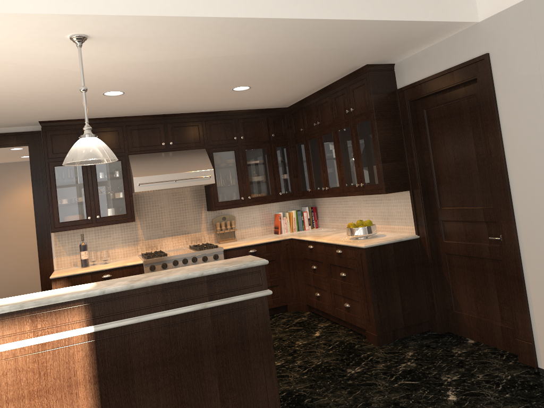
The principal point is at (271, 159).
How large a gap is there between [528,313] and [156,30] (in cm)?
327

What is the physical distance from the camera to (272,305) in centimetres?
568

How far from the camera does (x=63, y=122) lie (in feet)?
17.5

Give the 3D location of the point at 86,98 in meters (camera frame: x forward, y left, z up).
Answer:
(4.45, 1.76, 0.59)

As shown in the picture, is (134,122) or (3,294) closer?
(134,122)

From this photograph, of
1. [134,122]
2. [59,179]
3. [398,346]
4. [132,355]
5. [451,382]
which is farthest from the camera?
[134,122]

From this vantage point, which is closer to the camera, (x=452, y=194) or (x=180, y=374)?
(x=180, y=374)

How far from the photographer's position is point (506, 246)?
3.55 m

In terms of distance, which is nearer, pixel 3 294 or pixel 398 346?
pixel 398 346

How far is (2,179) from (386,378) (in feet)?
25.1

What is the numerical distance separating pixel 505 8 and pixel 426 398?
2.77 meters

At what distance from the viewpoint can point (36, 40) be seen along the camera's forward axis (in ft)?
9.39

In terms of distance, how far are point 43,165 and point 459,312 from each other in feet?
15.5

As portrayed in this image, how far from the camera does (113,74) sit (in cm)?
379

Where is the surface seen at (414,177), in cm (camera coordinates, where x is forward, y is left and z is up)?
(449, -136, -17)

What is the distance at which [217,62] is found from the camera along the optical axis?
3.81m

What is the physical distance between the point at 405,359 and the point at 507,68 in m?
2.42

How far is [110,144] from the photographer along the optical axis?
551 cm

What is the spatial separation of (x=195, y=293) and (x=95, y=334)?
0.56 metres

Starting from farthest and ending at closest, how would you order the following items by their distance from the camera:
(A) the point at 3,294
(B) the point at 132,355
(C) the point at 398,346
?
(A) the point at 3,294
(C) the point at 398,346
(B) the point at 132,355

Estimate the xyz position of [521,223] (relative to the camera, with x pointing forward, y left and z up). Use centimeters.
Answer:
(342, -182, -47)

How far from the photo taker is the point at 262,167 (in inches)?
242

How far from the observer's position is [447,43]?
3.94 m
